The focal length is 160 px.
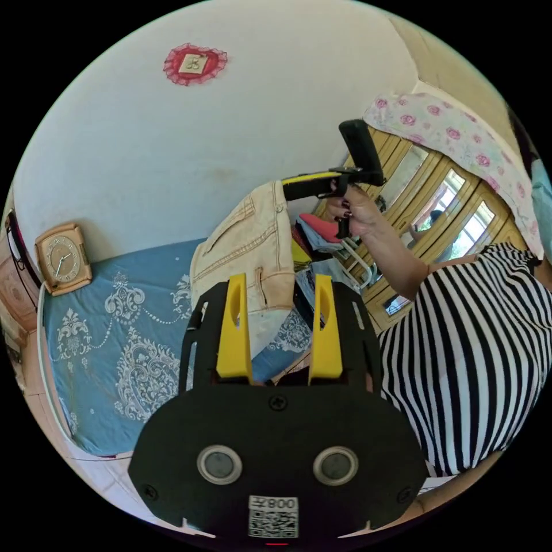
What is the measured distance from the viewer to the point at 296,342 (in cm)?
82.5

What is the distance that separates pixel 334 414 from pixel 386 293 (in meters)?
1.650

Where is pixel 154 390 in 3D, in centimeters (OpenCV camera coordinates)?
(-47.8, 42.2, 42.4)

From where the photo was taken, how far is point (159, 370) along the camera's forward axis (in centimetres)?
48.3

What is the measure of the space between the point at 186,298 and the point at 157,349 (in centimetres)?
28.7

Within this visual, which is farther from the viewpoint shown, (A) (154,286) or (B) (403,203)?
(B) (403,203)

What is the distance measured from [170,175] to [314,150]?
0.935 meters

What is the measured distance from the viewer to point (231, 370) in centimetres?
6.3

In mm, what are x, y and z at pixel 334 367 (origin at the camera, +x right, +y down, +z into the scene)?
(25, 38, 63)

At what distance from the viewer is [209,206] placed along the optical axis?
2.761ft

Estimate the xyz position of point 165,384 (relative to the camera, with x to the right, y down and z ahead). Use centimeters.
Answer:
(-44.2, 40.6, 46.1)

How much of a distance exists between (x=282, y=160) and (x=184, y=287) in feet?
3.113

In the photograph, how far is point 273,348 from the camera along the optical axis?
0.753 m

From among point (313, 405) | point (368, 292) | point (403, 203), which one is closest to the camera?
point (313, 405)

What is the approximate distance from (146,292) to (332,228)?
4.123ft

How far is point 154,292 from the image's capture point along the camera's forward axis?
0.660 m

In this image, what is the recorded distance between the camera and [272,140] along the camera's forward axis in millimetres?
694

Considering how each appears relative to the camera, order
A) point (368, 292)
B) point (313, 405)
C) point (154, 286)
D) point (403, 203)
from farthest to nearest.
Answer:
point (368, 292), point (403, 203), point (154, 286), point (313, 405)

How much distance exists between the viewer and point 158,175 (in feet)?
1.694

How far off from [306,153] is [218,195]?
660 mm

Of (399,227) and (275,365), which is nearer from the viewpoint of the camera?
(275,365)

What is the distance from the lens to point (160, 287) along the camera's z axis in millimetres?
688

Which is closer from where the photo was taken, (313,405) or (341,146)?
(313,405)
